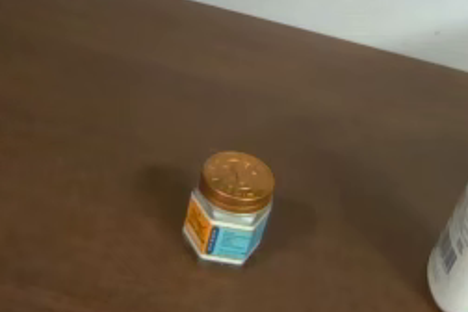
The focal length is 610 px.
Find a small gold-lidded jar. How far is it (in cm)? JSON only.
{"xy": [229, 208], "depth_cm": 31.1}
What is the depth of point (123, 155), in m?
0.40
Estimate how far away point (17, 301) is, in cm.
28.6
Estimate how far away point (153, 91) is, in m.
0.47
